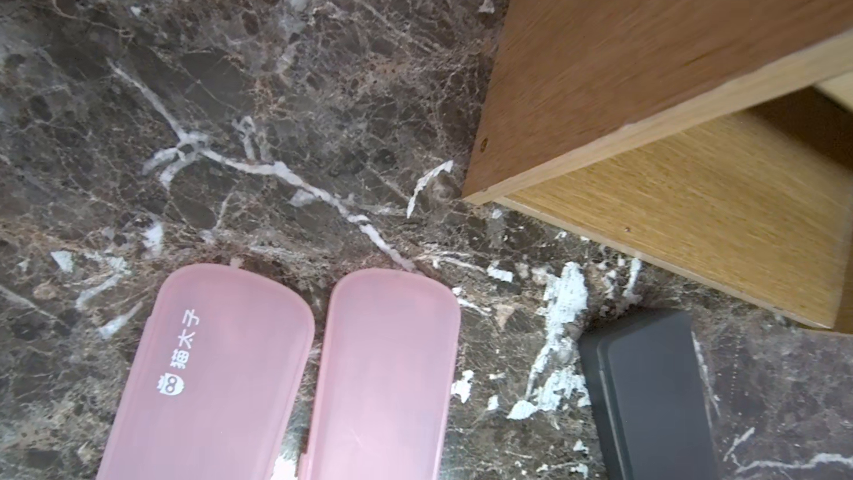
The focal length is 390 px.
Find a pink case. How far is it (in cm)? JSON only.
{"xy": [390, 345], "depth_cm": 20.7}
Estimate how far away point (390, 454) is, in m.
0.211
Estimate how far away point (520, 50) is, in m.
0.205
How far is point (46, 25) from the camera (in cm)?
17.9
